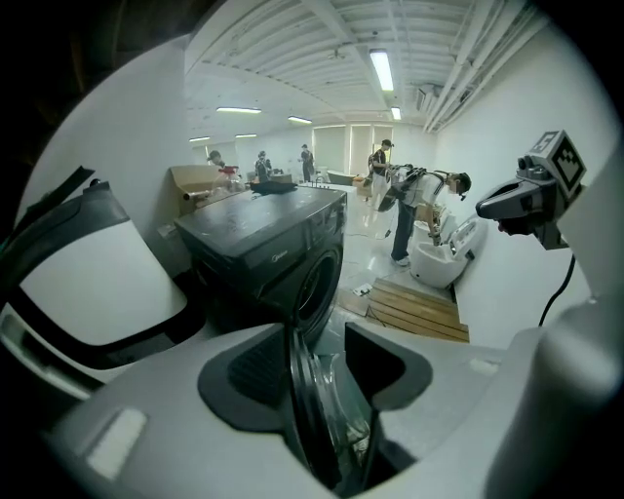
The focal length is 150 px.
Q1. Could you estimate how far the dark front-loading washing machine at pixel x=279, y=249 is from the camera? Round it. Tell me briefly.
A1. Depth: 33 cm.

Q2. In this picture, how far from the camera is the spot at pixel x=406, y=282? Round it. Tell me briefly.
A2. Estimated at 160 cm.

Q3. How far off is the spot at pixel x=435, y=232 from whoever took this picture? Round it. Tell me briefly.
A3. It's roughly 133 cm from the lens.

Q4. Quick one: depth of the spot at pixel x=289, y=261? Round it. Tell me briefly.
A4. Estimated at 38 cm.

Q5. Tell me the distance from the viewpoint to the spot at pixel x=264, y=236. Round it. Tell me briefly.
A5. About 31 cm from the camera.

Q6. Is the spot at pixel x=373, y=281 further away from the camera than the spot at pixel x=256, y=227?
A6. Yes

